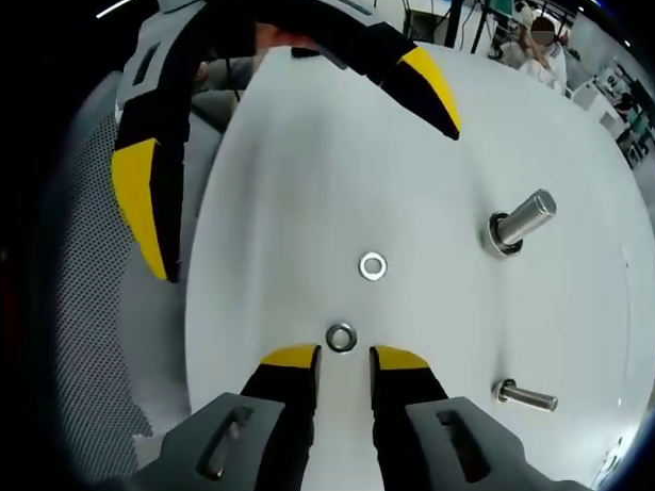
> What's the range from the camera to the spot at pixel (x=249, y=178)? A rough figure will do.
0.19 meters.
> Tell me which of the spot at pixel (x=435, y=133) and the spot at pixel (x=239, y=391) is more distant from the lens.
The spot at pixel (x=435, y=133).
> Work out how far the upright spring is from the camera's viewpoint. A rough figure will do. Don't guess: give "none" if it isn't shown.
none
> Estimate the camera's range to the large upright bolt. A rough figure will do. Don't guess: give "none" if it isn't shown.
0.10 meters.
